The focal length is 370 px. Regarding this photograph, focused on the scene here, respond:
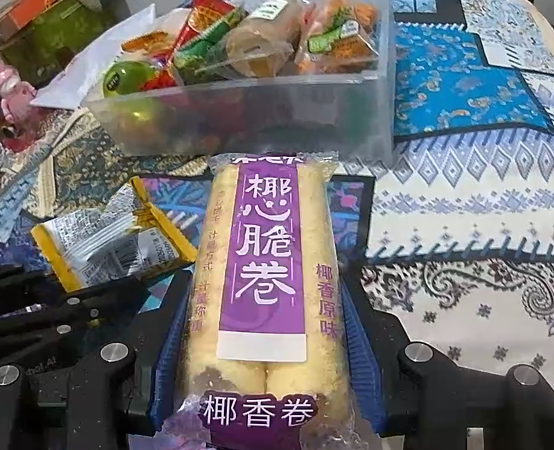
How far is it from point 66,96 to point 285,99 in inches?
35.73

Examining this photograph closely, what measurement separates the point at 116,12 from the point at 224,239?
1.875 meters

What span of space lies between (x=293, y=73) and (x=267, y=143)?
65 millimetres

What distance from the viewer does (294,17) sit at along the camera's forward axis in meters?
0.238

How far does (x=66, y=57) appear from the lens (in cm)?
109.8

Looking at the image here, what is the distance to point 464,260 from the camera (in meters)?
0.175

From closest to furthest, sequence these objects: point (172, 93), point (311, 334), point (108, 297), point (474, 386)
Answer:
1. point (474, 386)
2. point (311, 334)
3. point (108, 297)
4. point (172, 93)

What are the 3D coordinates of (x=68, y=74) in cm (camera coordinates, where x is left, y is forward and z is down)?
(64.4, 95.5, -45.4)

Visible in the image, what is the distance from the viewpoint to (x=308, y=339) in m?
0.091

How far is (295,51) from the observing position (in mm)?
218

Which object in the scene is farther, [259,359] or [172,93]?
[172,93]

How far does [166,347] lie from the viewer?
8.1 centimetres

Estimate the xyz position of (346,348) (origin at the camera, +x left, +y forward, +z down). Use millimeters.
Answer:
(-19, 96, 33)

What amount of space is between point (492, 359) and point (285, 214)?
11.6 cm

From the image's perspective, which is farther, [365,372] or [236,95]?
[236,95]

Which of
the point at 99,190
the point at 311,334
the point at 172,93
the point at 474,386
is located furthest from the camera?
the point at 99,190

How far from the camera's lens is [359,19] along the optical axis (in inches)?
8.16

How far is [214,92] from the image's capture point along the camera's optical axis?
0.235 meters

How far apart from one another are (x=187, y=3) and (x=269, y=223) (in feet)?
1.747

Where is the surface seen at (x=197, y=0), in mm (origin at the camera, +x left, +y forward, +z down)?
(67, 269, -188)

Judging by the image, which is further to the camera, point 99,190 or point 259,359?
point 99,190

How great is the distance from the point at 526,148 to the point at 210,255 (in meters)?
0.222

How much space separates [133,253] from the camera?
0.675ft
